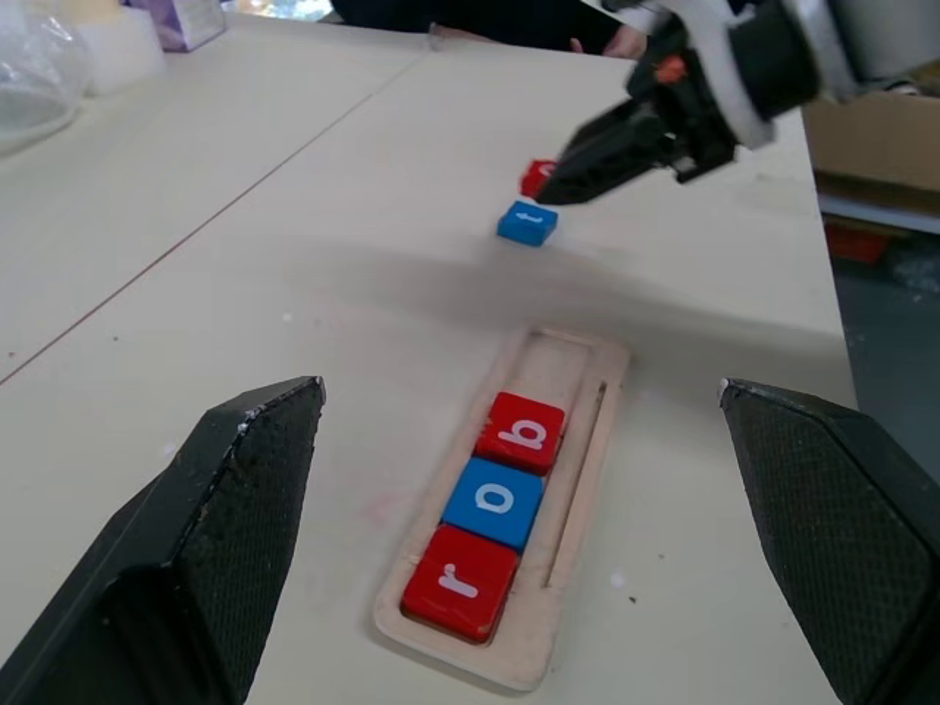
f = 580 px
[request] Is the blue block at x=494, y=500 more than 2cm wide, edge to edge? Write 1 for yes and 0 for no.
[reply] 1
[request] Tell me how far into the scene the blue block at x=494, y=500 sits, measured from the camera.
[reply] 21cm
